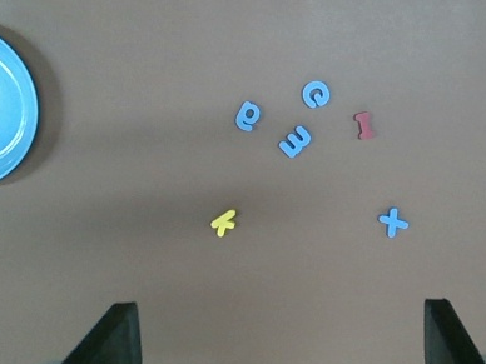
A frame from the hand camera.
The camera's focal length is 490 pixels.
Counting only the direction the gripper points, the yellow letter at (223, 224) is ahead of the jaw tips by 42 cm.
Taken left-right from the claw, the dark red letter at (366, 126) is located 8 cm to the right.
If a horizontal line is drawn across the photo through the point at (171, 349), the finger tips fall above it.
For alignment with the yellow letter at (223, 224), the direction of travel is left.
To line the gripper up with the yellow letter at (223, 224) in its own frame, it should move 10 cm to the left and 10 cm down.
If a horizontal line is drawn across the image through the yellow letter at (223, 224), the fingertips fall below it.
